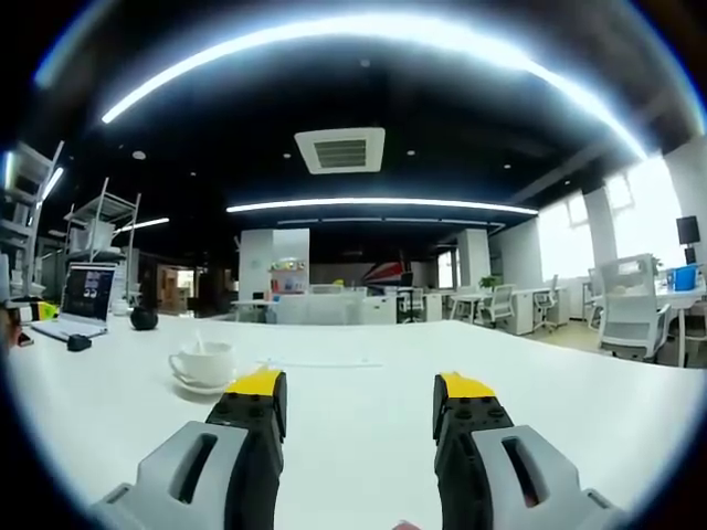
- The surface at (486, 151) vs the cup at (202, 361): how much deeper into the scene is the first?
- 2.17 metres.
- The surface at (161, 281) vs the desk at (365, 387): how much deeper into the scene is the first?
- 3.54 metres.
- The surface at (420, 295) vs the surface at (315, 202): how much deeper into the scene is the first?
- 1.38 metres.
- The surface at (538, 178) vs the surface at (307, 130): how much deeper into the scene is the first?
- 0.74 metres.
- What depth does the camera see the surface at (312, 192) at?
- 3.70 metres.
